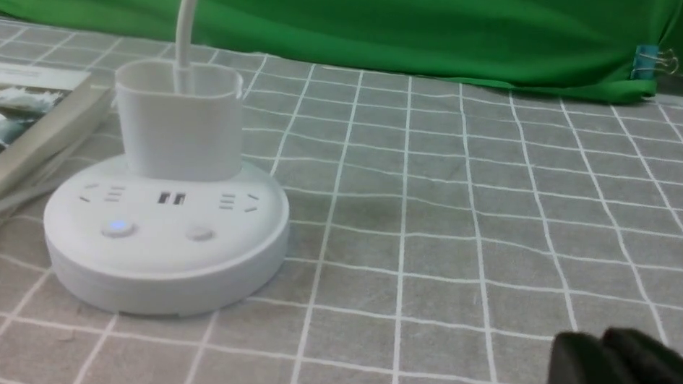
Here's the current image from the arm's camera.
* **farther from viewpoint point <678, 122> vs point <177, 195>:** Point <678, 122>
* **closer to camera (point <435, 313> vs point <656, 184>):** Point <435, 313>
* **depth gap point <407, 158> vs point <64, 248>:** 170mm
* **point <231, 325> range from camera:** 344mm
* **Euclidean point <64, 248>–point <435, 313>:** 201mm
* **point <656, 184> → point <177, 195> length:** 370mm
